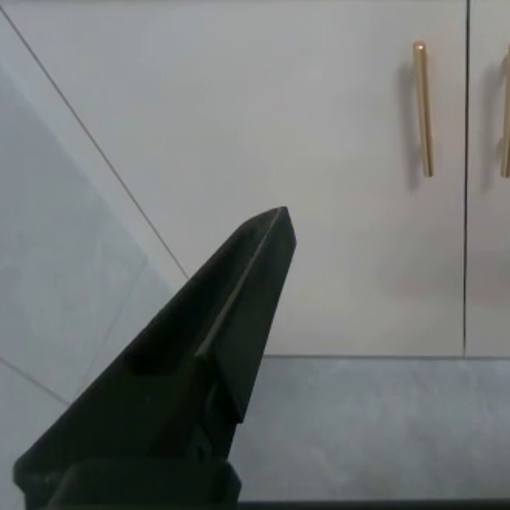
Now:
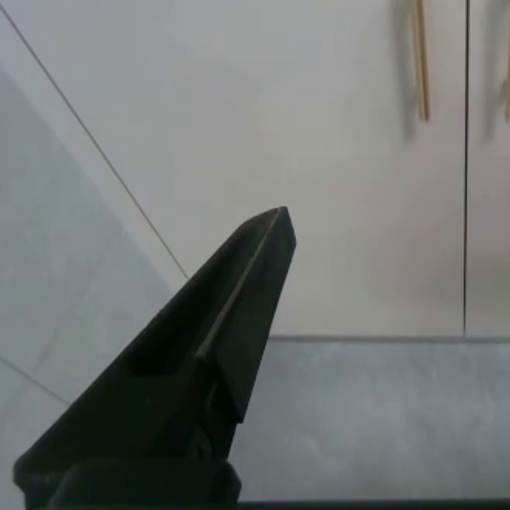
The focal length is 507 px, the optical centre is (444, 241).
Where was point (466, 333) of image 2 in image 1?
[465, 351]
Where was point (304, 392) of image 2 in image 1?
[313, 406]
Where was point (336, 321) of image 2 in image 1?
[344, 341]
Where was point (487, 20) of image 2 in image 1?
[484, 91]
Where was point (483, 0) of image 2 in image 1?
[480, 75]
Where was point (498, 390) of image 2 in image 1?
[496, 405]
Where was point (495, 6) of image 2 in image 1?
[491, 80]
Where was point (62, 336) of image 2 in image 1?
[98, 364]
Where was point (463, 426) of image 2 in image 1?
[462, 439]
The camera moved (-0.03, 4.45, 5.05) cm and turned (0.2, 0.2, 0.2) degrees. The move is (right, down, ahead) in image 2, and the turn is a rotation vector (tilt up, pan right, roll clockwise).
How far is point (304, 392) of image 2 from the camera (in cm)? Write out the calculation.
In image 1: (313, 406)
Lens distortion: small
With the camera's turn undone = (313, 406) rotated by (-0.2, -0.2, -0.2) degrees = (312, 409)
Parallax in y = 409 − 392 = 17 px
Pixels from centre = 409 − 241 = 168 px
Depth = (focal length × move down − pixels from centre × move ahead) / parallax = (507 × 4.45 − 168 × 5.05) / 17 = (2256.15 − 848.4) / 17 = 1407.75 / 17 = 82.8 cm
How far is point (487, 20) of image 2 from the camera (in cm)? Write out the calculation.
In image 1: (484, 91)
Lens distortion: small
With the camera's turn undone = (484, 91) rotated by (-0.2, -0.2, -0.2) degrees = (482, 93)
Parallax in y = 93 − 20 = 73 px
Pixels from centre = 93 − 241 = -148 px
Depth = (focal length × move down − pixels from centre × move ahead) / parallax = (507 × 4.45 − (-148) × 5.05) / 73 = (2256.15 − (-747.4)) / 73 = 3003.55 / 73 = 41.1 cm
